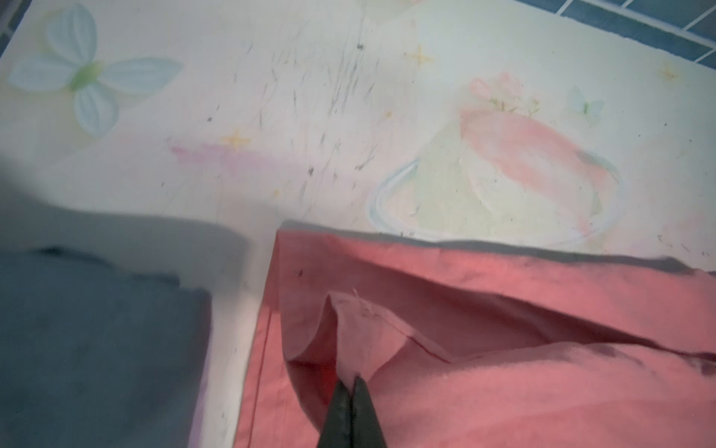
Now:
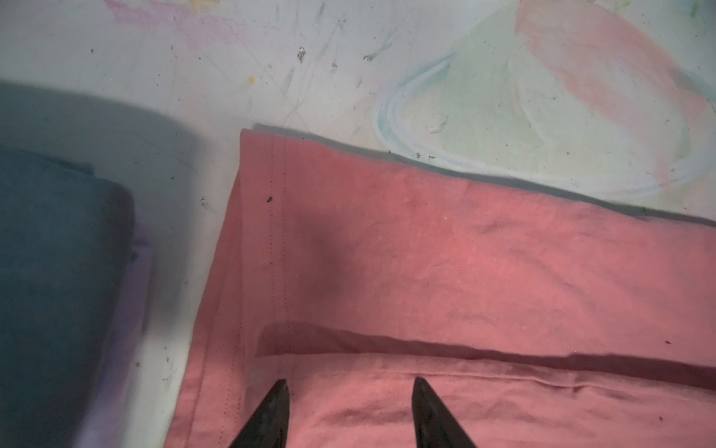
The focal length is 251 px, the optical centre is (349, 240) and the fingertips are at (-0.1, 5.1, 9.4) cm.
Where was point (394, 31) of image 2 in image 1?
[375, 147]
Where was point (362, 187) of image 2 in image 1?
[363, 260]
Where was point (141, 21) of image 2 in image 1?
[197, 160]
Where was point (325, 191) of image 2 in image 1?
[337, 266]
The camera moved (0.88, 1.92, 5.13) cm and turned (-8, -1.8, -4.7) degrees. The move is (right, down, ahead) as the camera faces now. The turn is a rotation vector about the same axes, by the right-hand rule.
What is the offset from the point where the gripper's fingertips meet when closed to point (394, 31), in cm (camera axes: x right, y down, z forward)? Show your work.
Same point in image 1: (375, 147)
Lens distortion: small
Corrected for the turn = (375, 147) rotated by (8, 1.8, 4.7) degrees = (395, 107)
Shift in y = 107 - 31 = 76 px
Pixels from centre = 107 - 240 = -133 px
Depth = (focal length * move down - pixels from centre * move ahead) / shift = (251 * 1.92 - (-133) * 5.13) / 76 = (481.92 - (-682.29)) / 76 = 1164.21 / 76 = 15.3 cm
Right of the camera ≈ 2.7 cm
Down from the camera ≈ -11.9 cm
Offset = (right, down, depth) - fingertips = (2.7, -11.9, 15.3) - (-0.1, 5.1, 9.4) = (2.8, -17.0, 5.9) cm
Between the fingers? no
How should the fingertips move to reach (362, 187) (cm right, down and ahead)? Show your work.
Same point in image 1: (363, 260)
Lens distortion: small, but non-square pixels can throw off triangulation
Depth ≈ 14.8 cm
Right of the camera ≈ 0.7 cm
Down from the camera ≈ -2.9 cm
Offset = (right, down, depth) - fingertips = (0.7, -2.9, 14.8) - (-0.1, 5.1, 9.4) = (0.8, -8.0, 5.4) cm
Between the fingers? no
